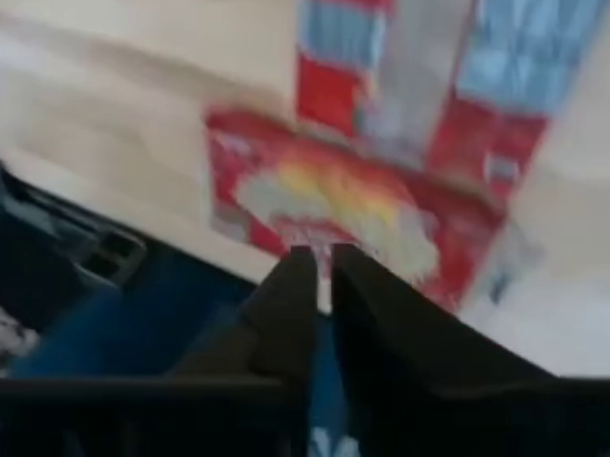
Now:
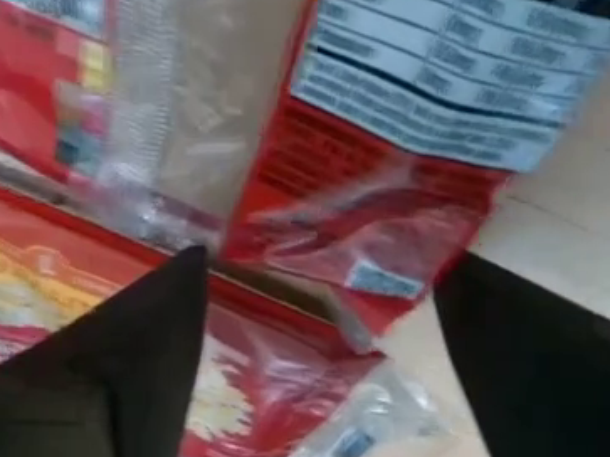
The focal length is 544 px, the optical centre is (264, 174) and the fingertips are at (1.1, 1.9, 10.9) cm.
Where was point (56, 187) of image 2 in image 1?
[346, 141]
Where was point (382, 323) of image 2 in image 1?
[504, 197]
